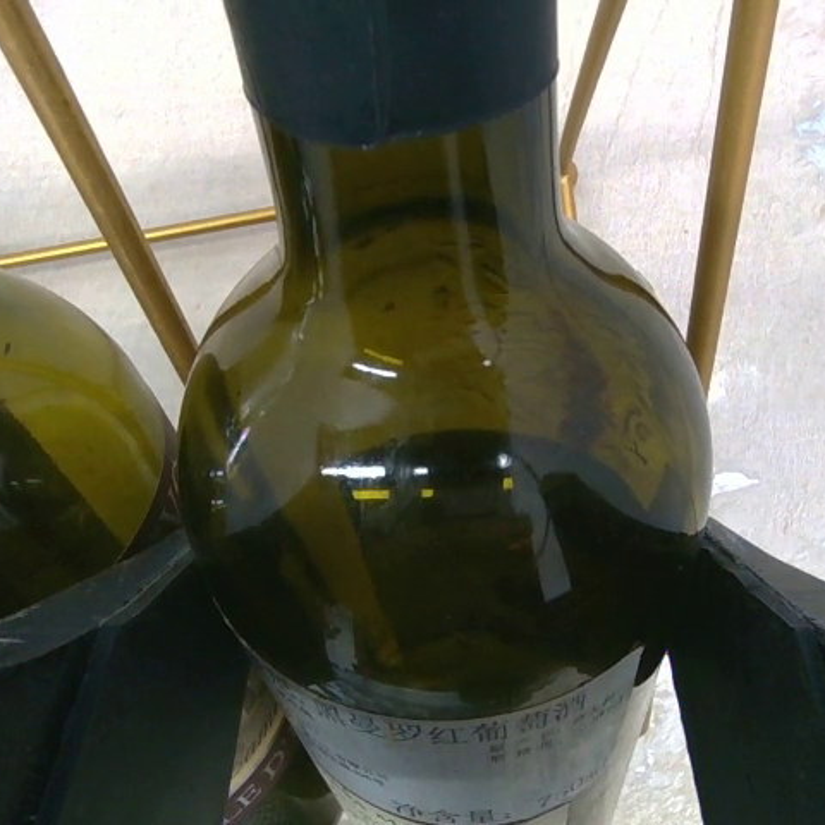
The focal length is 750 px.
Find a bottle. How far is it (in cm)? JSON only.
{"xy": [446, 463], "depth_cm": 7.8}
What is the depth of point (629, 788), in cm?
27.2
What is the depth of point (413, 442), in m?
0.077
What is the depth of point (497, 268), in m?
0.075
